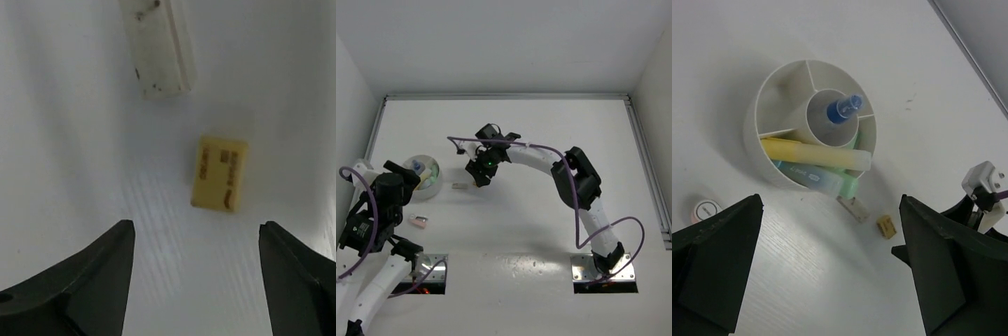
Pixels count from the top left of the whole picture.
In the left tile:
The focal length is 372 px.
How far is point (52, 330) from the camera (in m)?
0.07
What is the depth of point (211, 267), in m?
0.19
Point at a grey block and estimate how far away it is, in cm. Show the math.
Position in the image: (154, 31)
Edge pixels: (127, 37), (185, 23)
Size in the image = sqrt((185 - 127)^2 + (37 - 23)^2) = 60 px
Real size: about 2.7 cm
Depth = focal length * real size / size in the image = 372 * 2.7 / 60 = 16.7 cm
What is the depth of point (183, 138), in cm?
17.9
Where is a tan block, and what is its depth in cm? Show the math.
Position in the image: (219, 172)
Edge pixels: (214, 209), (224, 138)
Size in the image = sqrt((224 - 214)^2 + (209 - 138)^2) = 72 px
Real size: about 3.3 cm
Depth = focal length * real size / size in the image = 372 * 3.3 / 72 = 17.0 cm
